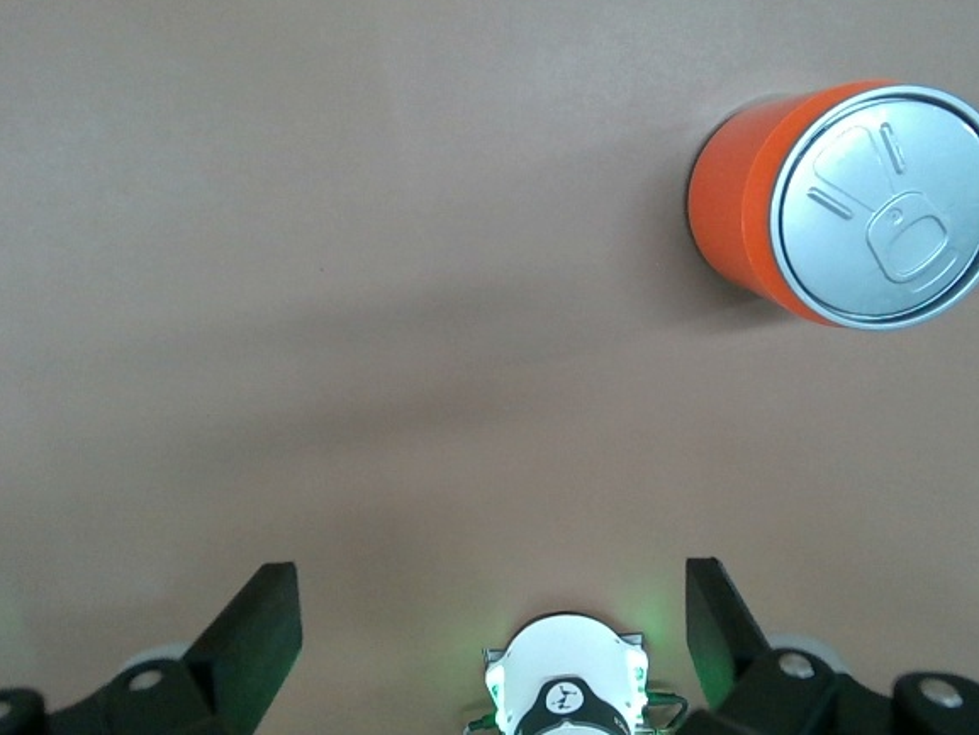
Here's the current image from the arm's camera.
Which direction along each gripper axis, and how far, to get the fingertips on the can? -> Right by 22.3 centimeters; up by 11.4 centimeters; forward by 29.0 centimeters
